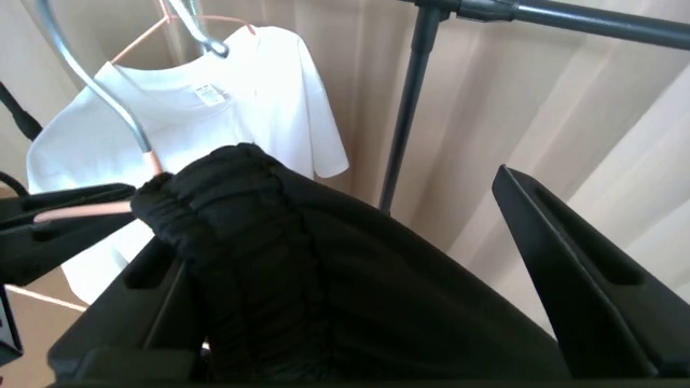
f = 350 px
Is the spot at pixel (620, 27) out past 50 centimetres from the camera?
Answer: No
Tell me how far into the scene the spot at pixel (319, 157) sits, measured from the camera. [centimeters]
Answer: 76.3 centimetres
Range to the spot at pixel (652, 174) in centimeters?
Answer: 63.5 centimetres
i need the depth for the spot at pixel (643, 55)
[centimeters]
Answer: 48.3 centimetres
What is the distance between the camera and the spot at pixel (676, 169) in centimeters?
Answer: 61.2 centimetres
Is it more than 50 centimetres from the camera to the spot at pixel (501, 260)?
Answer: Yes
